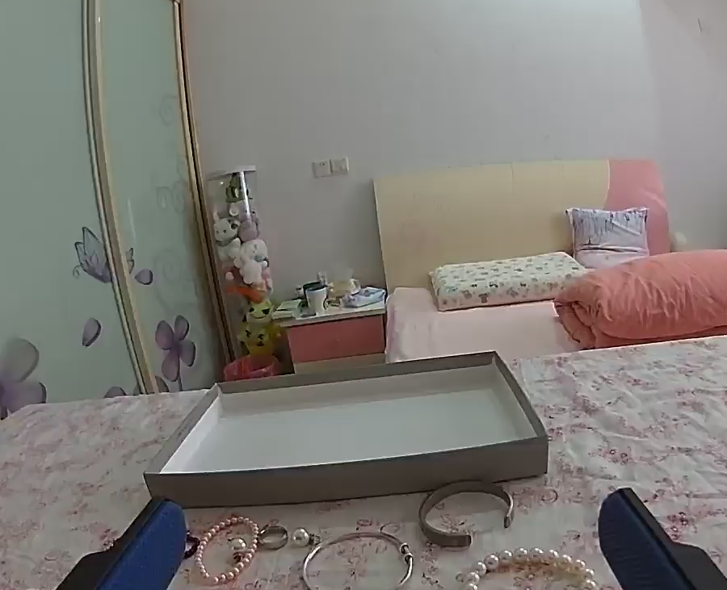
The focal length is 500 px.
depth at pixel (324, 39) (cm) ... 230
pixel (372, 341) observed depth (cm) ... 220
pixel (648, 428) vs pixel (359, 319) nearer ... pixel (648, 428)
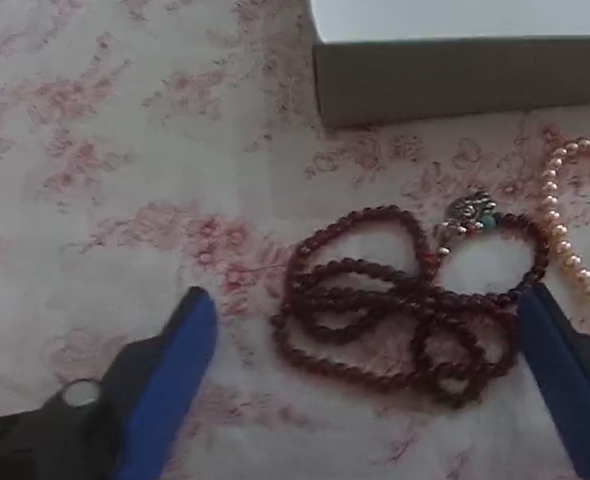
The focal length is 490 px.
depth at pixel (278, 223) (cm) ... 14
pixel (240, 303) observed depth (cm) ... 13
pixel (95, 454) vs pixel (372, 250) nearer ... pixel (95, 454)
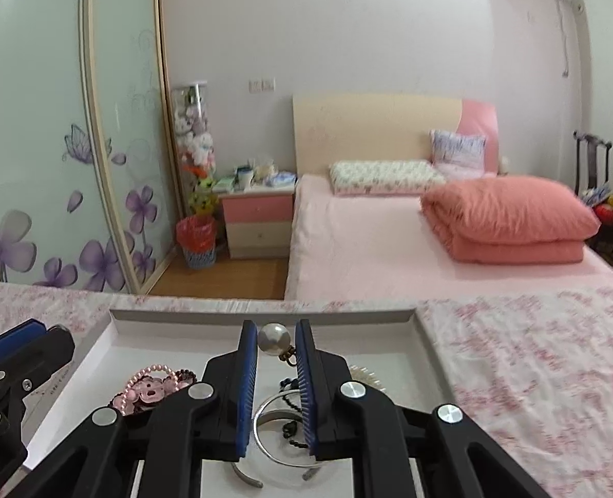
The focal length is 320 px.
depth at pixel (56, 118) (cm) ... 94
pixel (192, 344) observed depth (cm) ... 30
pixel (87, 410) vs pixel (218, 14) nearer ... pixel (87, 410)
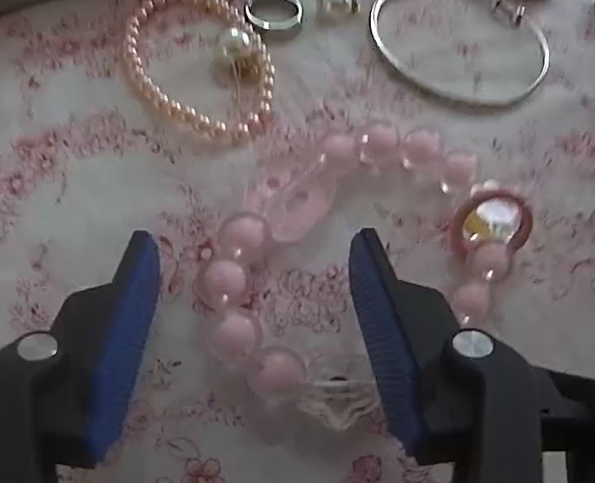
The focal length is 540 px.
depth at pixel (167, 287) (cm) ... 13
pixel (593, 255) observed depth (cm) ... 15
pixel (565, 68) vs pixel (500, 283) nearer ... pixel (500, 283)
